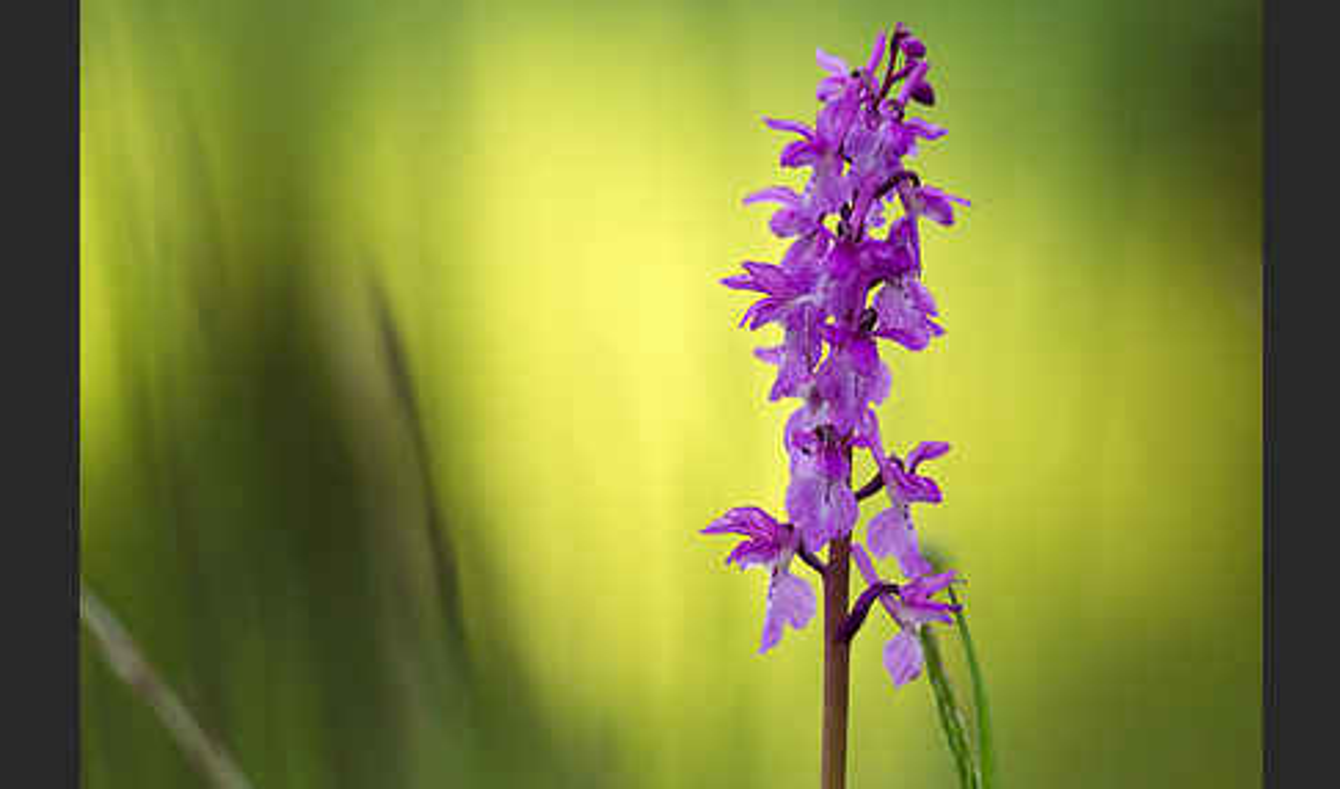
**Question:** Estimate the physical length of the purple orchid flower at (847,335) from the picture.
Options: 6 cm | 2 cm | 4 cm | 10 cm
**Answer:** 10 cm

**Question:** Give me the depth of the purple orchid flower at (847,335).
Options: 31 cm | 48 cm
**Answer:** 31 cm

